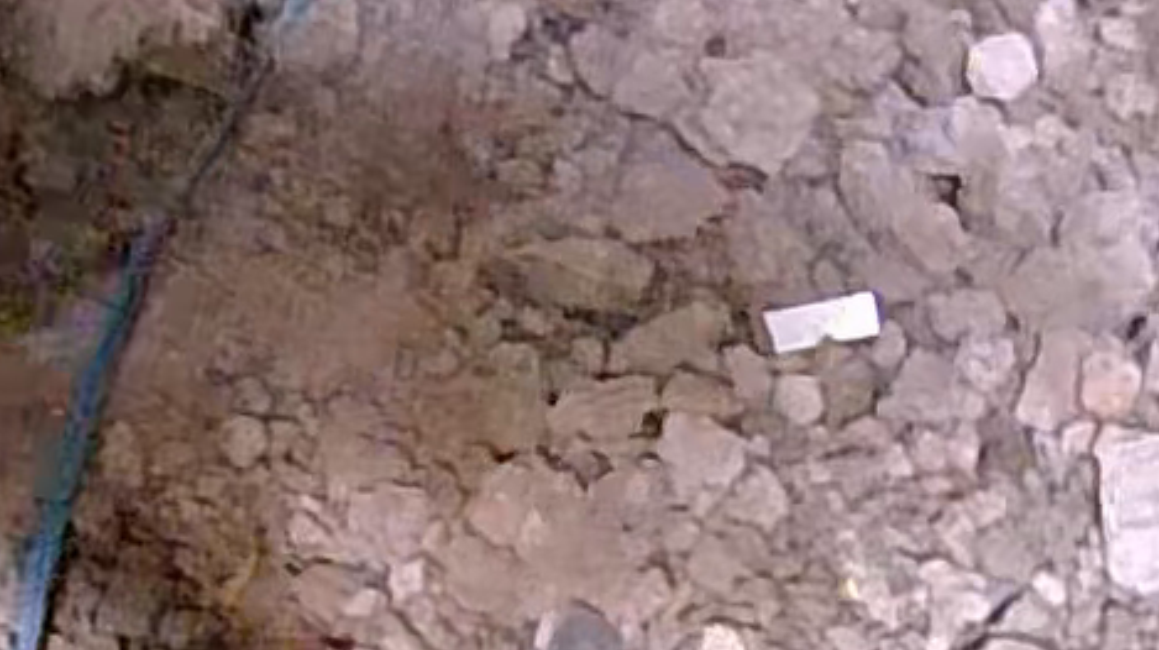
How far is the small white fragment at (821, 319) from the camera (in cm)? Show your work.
Edge pixels: (765, 334), (880, 312)
Actual span ≈ 4.0 cm
Span in the image = √((880 - 765)² + (334 - 312)²) = 117 px
Focal length ≈ 1450 px
Distance from the camera = focal length · actual span / span in the image = 1450 · 4.0 / 117 = 49.6 cm
